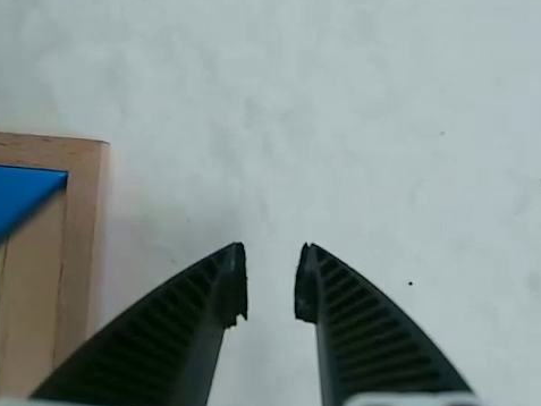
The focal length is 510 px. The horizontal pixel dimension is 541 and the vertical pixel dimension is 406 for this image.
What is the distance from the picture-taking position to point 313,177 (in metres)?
0.160

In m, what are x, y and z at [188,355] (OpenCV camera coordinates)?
(-0.015, 0.028, 0.094)

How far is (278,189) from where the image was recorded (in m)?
0.160

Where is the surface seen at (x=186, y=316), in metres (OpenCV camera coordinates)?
(-0.017, 0.023, 0.104)

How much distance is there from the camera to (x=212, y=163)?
0.527 ft

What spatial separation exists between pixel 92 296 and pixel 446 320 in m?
0.109

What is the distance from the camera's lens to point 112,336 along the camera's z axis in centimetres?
9.7

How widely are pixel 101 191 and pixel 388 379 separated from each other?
0.347 feet

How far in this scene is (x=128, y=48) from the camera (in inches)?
6.33

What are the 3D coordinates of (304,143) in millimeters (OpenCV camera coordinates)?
(11, -19, 160)

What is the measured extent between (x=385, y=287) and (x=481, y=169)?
47 mm

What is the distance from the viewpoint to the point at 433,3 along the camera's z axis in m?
0.159

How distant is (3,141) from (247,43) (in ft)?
0.261

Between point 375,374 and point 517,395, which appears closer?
point 375,374

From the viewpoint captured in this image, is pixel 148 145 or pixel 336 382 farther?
pixel 148 145

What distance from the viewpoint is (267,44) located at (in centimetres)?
16.0

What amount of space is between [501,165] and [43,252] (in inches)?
5.66

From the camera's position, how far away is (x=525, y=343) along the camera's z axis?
159 millimetres

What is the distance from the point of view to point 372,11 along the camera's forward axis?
16.0 centimetres

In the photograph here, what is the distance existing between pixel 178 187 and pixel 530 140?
0.110 metres
